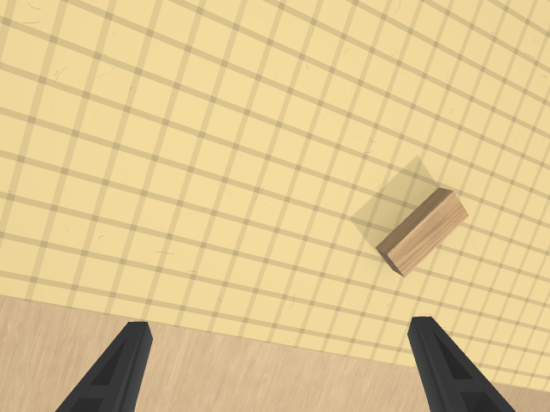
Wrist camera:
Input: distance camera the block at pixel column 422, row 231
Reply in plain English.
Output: The estimated depth of the block at pixel column 422, row 231 from the camera is 21.7 cm.
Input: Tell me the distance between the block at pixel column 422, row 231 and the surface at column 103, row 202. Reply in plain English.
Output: The surface at column 103, row 202 lies at a distance from the block at pixel column 422, row 231 of about 15.7 cm.
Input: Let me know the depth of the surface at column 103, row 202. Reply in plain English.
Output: Seen from the camera, the surface at column 103, row 202 lies at a depth of 17.9 cm.
